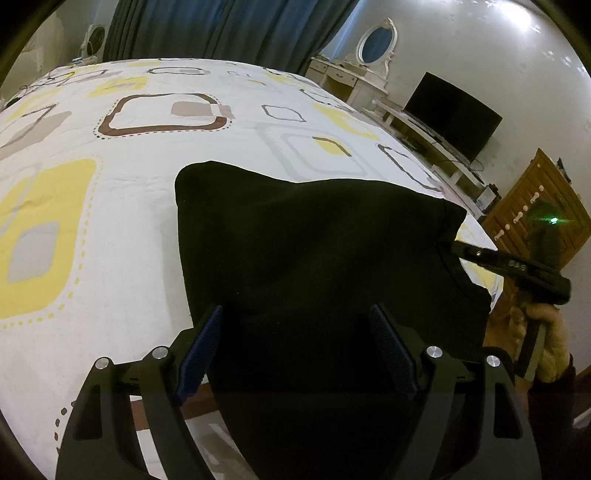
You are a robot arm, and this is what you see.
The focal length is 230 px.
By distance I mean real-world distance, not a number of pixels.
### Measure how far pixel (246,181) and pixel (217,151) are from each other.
Approximately 15.1 centimetres.

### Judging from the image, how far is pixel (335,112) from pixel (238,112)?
Approximately 48.3 centimetres.

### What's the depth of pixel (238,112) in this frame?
Approximately 41.7 centimetres.

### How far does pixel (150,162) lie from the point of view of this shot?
Approximately 21.8 centimetres.

